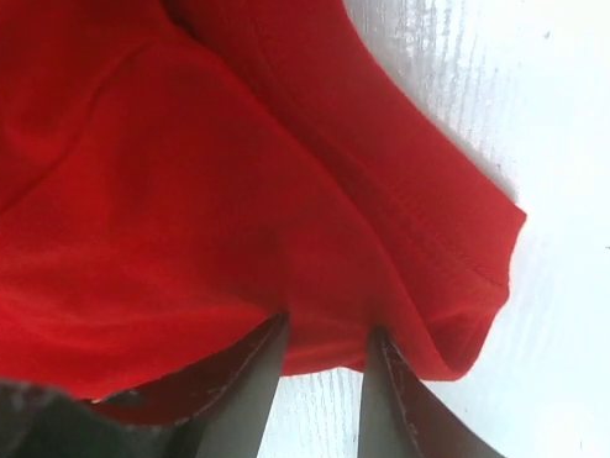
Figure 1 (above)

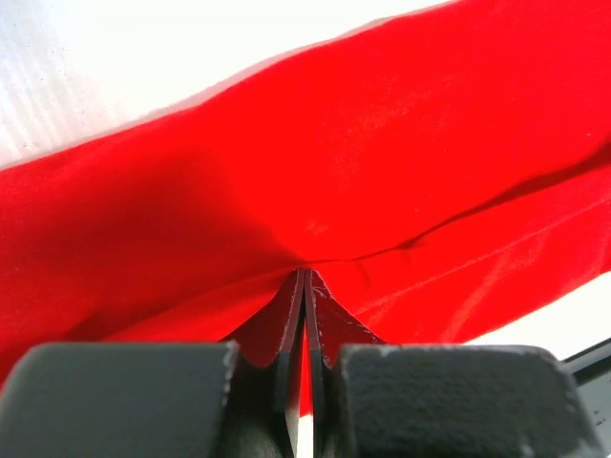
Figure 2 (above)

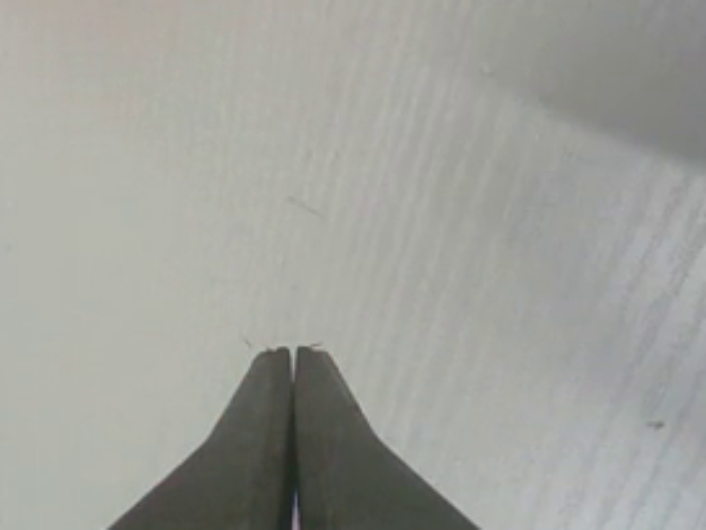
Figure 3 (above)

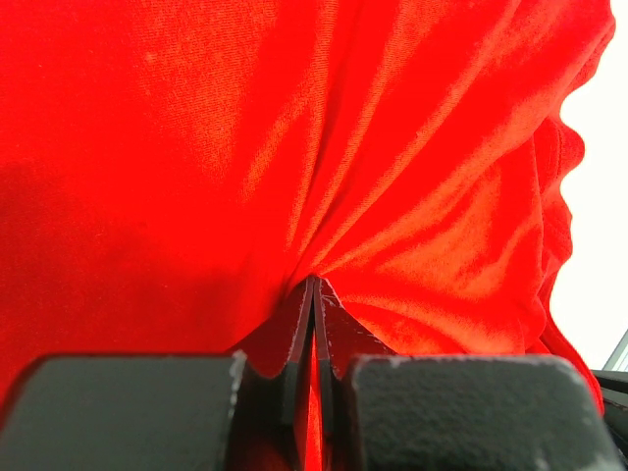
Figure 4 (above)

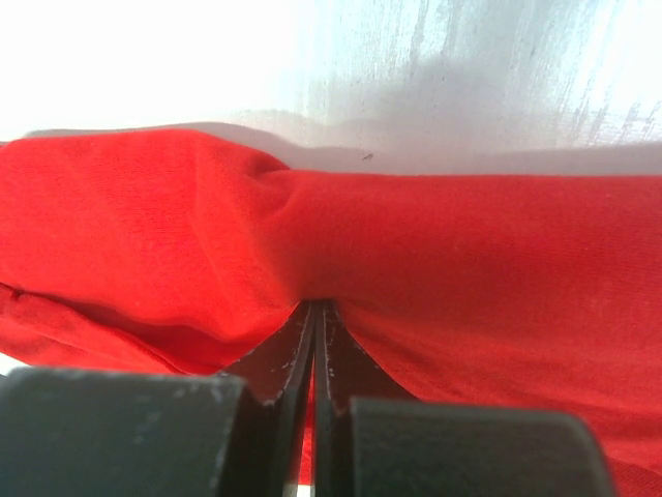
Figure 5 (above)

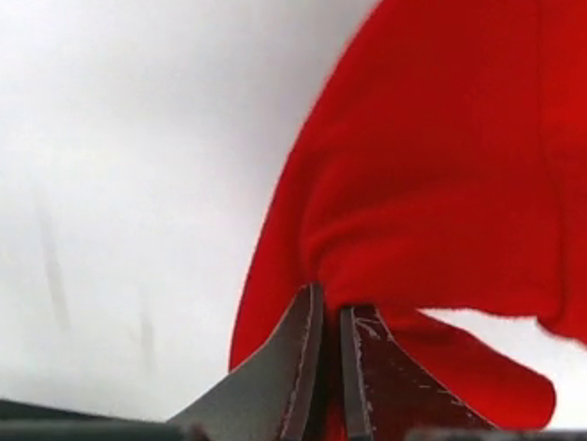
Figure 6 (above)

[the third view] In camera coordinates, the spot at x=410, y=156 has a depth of 209 millimeters.
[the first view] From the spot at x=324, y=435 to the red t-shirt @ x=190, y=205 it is 127 millimeters.
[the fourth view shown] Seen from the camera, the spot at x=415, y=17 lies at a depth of 136 millimeters.
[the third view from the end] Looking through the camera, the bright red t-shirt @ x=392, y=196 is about 153 millimeters away.
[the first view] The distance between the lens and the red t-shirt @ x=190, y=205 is 145 millimeters.
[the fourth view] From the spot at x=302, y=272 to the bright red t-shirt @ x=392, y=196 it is 48 millimeters.
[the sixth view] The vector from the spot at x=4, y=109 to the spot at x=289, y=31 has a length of 137 millimeters.
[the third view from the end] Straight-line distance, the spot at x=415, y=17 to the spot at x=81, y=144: 117 millimeters.
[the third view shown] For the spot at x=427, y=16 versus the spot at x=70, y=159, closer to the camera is the spot at x=427, y=16.
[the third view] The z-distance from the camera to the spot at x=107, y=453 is 303 millimeters.
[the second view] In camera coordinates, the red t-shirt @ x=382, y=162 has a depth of 160 millimeters.
